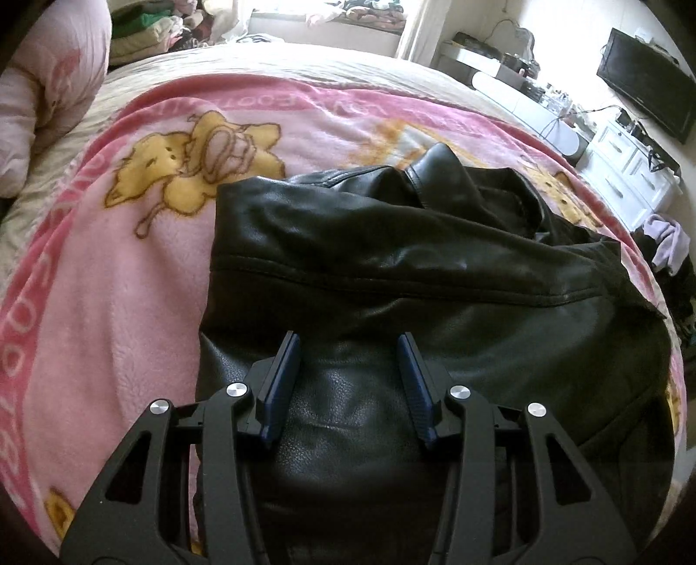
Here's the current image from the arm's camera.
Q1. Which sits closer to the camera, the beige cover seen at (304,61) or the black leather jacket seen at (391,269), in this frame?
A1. The black leather jacket

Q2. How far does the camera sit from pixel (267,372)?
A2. 8.9 centimetres

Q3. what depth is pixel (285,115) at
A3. 29.8 centimetres

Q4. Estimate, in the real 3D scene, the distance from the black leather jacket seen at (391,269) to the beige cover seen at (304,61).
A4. 85.4 centimetres

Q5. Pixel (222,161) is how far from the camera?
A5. 20.8 centimetres

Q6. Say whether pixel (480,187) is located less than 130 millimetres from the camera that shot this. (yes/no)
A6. No

